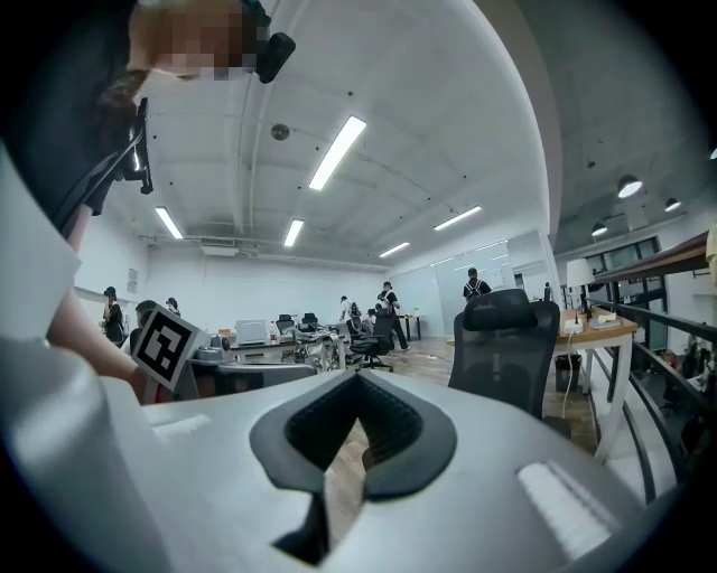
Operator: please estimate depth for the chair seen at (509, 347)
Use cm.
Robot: 52.4 centimetres.
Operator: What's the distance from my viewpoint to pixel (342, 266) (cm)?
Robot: Looks like 554.4 centimetres.
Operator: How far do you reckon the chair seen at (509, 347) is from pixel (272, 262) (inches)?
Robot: Around 203.0 inches, point to point.
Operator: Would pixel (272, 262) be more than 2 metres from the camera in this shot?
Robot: Yes.
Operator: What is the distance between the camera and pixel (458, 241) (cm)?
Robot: The camera is 431.6 centimetres from pixel (458, 241).
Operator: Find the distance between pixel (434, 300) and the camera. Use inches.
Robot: Maybe 189.5 inches.
